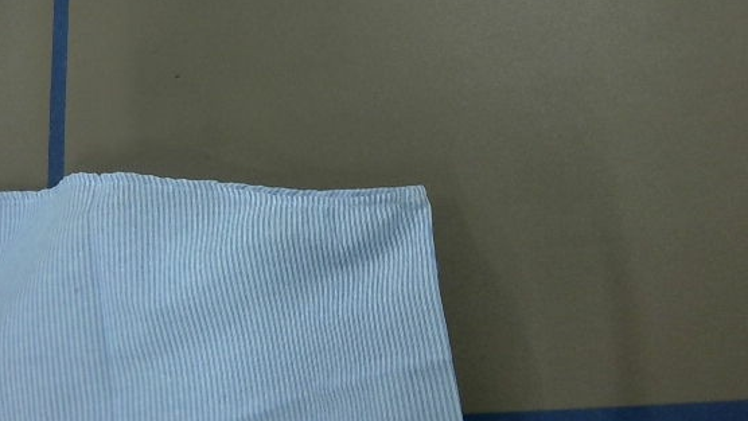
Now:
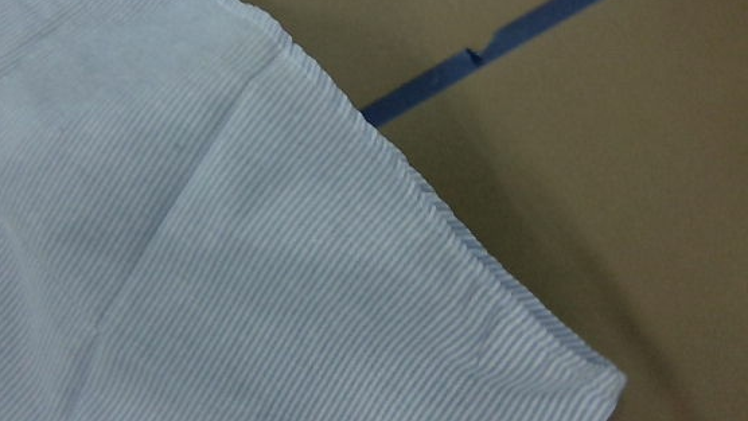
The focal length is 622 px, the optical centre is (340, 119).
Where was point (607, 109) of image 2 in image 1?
out of view
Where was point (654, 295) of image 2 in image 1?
out of view
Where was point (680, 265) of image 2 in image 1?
out of view
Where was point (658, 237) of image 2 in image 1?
out of view
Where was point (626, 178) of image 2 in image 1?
out of view
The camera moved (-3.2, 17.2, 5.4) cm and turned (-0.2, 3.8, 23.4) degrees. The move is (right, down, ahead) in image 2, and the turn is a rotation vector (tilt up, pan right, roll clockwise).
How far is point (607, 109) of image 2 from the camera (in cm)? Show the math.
Same point in image 1: out of view, so can't triangulate
Estimated depth ≈ 22.2 cm
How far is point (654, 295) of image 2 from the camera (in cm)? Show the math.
Same point in image 1: out of view, so can't triangulate
Estimated depth ≈ 21.1 cm
